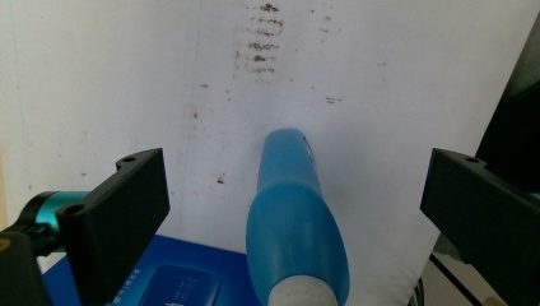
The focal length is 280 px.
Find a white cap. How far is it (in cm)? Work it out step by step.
Pixel: (301, 290)
Opposite edges: (271, 290), (331, 290)
Apparent size = 331 - 271 = 60 px
True size ~ 2.8 cm
Depth = focal length * true size / apparent size = 280 * 2.8 / 60 = 13.1 cm
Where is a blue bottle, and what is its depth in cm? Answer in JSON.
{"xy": [297, 256], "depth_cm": 13.1}
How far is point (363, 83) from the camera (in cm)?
27.1
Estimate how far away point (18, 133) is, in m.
0.298
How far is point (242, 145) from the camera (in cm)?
29.3
